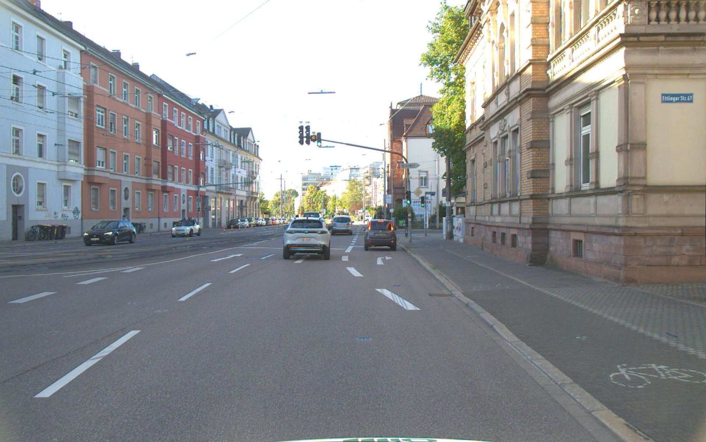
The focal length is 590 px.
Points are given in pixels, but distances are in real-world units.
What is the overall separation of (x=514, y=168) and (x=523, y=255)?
3359mm

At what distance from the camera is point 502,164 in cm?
2255

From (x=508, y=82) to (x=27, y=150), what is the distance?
34982 mm

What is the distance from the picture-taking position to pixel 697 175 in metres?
12.8

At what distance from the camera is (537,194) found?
1804cm

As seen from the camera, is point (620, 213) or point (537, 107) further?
point (537, 107)

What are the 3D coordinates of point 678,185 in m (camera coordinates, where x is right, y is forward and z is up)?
(6.82, 12.65, 0.65)

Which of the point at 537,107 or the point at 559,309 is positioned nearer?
the point at 559,309

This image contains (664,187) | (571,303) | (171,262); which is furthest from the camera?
(171,262)

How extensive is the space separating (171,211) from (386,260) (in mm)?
54849

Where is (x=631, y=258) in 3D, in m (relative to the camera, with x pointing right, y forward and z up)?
(5.84, 12.71, -0.83)

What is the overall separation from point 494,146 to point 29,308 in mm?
18492

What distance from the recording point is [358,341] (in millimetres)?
7322

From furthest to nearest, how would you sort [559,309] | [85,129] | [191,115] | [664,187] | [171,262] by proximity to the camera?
[191,115]
[85,129]
[171,262]
[664,187]
[559,309]

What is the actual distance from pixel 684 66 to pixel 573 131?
12.1 feet

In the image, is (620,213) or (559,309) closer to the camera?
(559,309)

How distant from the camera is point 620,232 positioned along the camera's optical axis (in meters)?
13.0

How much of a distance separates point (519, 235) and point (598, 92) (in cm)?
637

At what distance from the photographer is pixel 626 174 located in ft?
42.1

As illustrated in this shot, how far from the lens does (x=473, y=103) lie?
32139 millimetres

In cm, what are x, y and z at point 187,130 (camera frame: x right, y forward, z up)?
(-2246, 7778, 1080)

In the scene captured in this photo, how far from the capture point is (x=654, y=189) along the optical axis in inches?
503

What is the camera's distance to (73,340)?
710 cm
